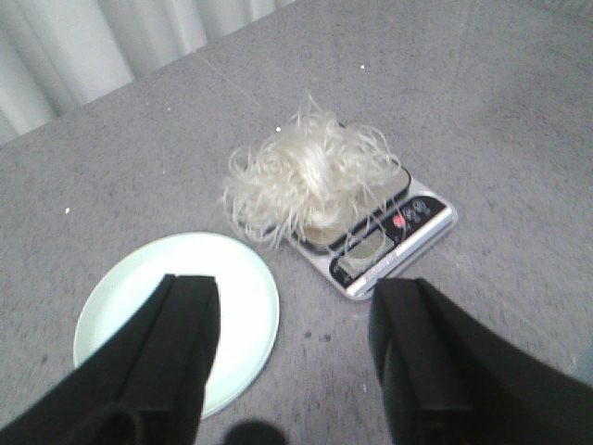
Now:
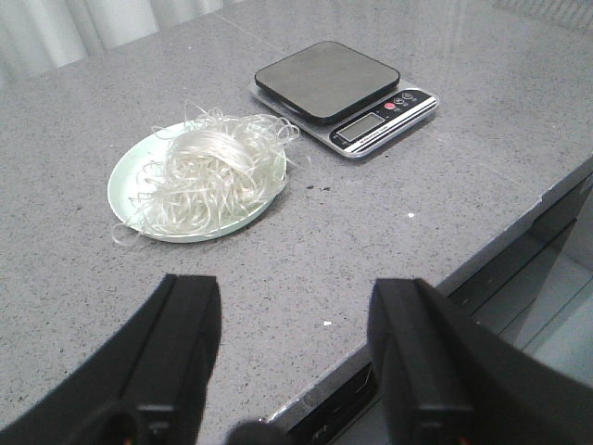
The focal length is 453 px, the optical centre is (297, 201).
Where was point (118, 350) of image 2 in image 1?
on the gripper
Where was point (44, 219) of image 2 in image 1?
[5, 377]
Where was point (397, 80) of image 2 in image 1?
[407, 185]
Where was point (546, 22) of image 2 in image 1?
[578, 79]
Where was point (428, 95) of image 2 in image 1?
[443, 205]
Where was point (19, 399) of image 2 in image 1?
out of view
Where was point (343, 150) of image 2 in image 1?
[345, 291]
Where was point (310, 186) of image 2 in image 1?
[308, 333]
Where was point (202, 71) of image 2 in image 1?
[183, 146]
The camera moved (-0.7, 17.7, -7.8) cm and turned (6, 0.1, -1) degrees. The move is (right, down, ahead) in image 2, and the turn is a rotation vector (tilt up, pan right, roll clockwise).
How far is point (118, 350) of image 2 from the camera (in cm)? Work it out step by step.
Match in image 1: it moves with the camera, so can't triangulate
Depth by eye: about 8.2 cm
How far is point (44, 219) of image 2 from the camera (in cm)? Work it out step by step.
Match in image 1: (5, 377)
Lens distortion: small
With the camera's turn undone = (5, 377) rotated by (-6, -0.1, 1) degrees = (-14, 429)
Parallax in y = 429 - 219 = 210 px
Pixels from centre = 429 - 201 = 228 px
Depth = (focal length * move down - pixels from centre * move ahead) / parallax = (453 * 17.7 - 228 * (-7.8)) / 210 = (8018.1 - (-1778.4)) / 210 = 9796.5 / 210 = 46.6 cm
